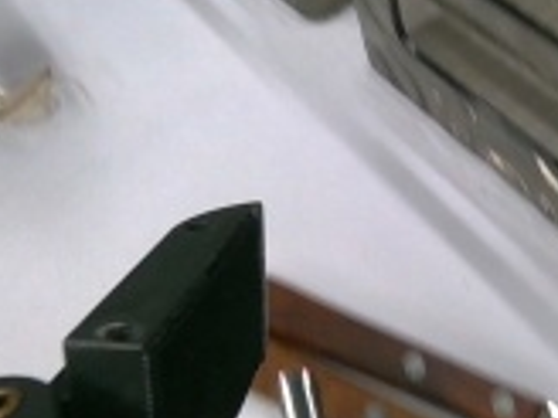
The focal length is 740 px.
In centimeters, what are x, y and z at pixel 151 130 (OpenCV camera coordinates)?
(-4.7, -3.0, 29.7)

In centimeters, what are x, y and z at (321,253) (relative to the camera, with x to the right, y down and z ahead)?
(1.5, 1.4, 24.2)

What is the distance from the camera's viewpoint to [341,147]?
0.265 m

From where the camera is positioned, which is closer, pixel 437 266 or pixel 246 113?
pixel 437 266

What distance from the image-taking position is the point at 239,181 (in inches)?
10.60

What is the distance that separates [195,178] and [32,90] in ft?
0.320

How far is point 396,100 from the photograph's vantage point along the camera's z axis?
0.891 feet

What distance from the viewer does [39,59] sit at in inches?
13.51

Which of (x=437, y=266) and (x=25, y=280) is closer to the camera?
(x=437, y=266)

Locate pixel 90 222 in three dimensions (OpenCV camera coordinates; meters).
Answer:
(-0.064, 0.005, 0.279)

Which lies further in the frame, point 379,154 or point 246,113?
point 246,113

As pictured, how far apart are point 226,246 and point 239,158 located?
191 millimetres

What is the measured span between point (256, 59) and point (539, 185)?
136mm

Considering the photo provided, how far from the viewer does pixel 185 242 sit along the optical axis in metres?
0.089

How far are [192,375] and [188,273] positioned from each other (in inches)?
0.42

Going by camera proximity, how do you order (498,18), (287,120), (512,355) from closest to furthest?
(498,18)
(512,355)
(287,120)

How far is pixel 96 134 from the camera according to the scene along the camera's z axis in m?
0.305

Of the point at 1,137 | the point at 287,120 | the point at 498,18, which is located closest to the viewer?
the point at 498,18

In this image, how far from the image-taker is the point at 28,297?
0.872 feet

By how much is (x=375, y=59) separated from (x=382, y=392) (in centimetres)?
12.8

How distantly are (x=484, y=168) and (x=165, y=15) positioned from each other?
0.168m

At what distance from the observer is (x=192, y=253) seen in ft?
0.283

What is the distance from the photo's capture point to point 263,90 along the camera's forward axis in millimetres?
294
